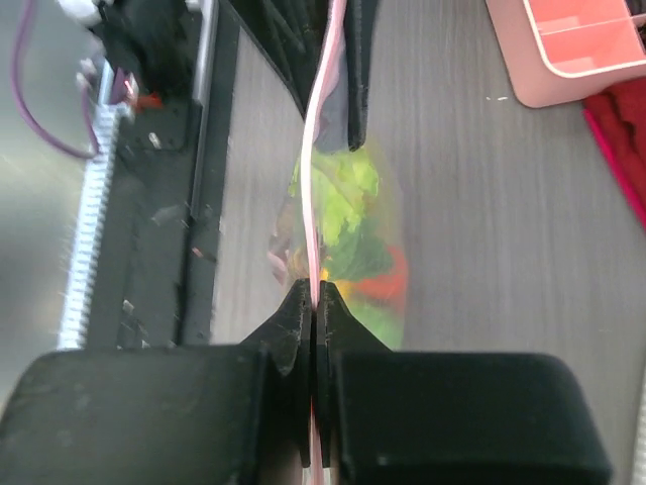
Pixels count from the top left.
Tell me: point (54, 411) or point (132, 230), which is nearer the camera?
point (54, 411)
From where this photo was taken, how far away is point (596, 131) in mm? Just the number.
465
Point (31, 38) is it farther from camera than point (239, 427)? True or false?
True
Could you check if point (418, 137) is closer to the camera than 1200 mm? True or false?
True
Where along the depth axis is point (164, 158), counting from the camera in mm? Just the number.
472
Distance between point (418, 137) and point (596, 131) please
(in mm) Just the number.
210
